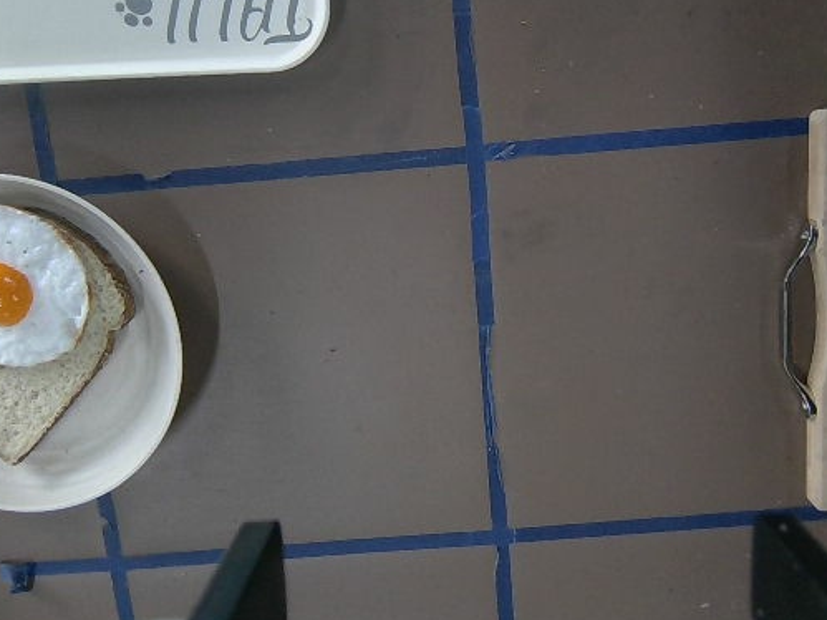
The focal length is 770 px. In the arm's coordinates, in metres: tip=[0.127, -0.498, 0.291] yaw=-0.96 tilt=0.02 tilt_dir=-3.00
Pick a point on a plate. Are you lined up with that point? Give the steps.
Plate: pixel (115, 423)
Where the gripper would land: (481, 292)
Offset right in the picture ~ -0.222 m
Offset up in the picture ~ -0.074 m
Picture right, in the arm's axes = (cos(yaw), sin(yaw)) = (cos(-0.96), sin(-0.96)) = (0.574, -0.819)
Picture up, in the arm's axes = (-sin(yaw), cos(yaw)) = (0.819, 0.574)
Move = offset right * picture right + offset up * picture up = -0.222 * (0.574, -0.819) + (-0.074) * (0.819, 0.574) = (-0.188, 0.139) m
Goal = tip + move = (0.127, -0.498) + (-0.188, 0.139) = (-0.061, -0.359) m
Distance to move = sqrt((-0.188)**2 + 0.139**2) = 0.234 m
Lined up (within 0.02 m)? 0.234 >= 0.02, so no
